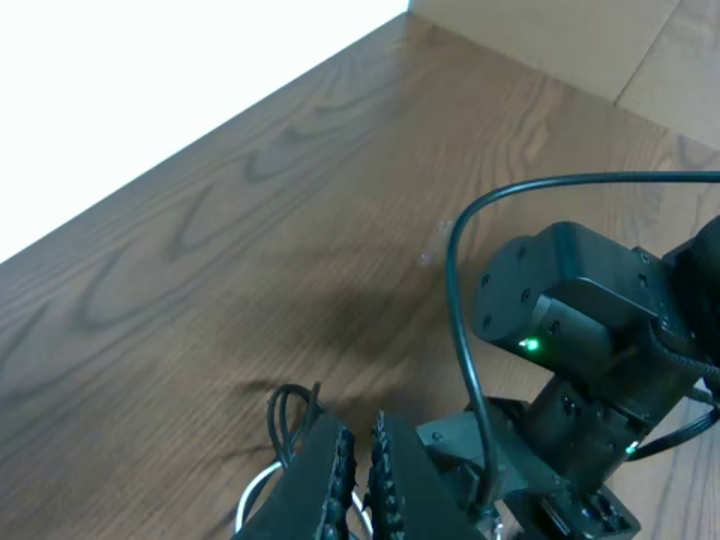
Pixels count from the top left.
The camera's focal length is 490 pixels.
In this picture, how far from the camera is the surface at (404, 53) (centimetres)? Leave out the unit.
81.8
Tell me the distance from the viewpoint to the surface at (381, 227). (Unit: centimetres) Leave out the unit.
54.8
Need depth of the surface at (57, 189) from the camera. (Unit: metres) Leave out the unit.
0.450
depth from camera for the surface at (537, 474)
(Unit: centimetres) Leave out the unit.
25.4
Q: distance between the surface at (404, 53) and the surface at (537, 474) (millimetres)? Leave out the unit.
737
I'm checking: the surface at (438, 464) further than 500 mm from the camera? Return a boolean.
False
